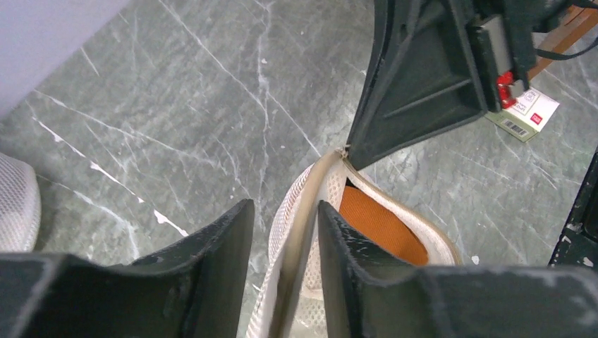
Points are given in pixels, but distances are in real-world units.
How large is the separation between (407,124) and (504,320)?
6.37 inches

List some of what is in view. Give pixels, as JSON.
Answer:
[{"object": "bra", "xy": [377, 225]}]

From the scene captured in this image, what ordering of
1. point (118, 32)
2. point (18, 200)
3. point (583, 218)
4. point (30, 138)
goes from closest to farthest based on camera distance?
1. point (18, 200)
2. point (583, 218)
3. point (30, 138)
4. point (118, 32)

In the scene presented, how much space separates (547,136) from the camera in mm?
407

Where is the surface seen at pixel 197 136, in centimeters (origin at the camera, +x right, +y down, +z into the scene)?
(-13.8, -4.6, 41.4)

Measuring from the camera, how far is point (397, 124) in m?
0.180

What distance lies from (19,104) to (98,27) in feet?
0.533

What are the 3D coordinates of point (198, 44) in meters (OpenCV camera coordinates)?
(-0.152, -0.193, 0.463)

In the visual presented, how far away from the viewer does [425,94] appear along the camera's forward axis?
17.0 centimetres

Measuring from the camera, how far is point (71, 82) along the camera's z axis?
44.6 cm

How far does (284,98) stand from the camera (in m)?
0.431

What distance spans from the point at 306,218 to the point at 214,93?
350 millimetres

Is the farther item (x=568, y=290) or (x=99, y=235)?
(x=99, y=235)

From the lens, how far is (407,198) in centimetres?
38.3

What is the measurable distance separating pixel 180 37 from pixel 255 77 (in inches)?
5.58

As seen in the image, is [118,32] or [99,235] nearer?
[99,235]

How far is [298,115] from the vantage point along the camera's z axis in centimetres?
42.2

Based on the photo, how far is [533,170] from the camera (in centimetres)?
39.2
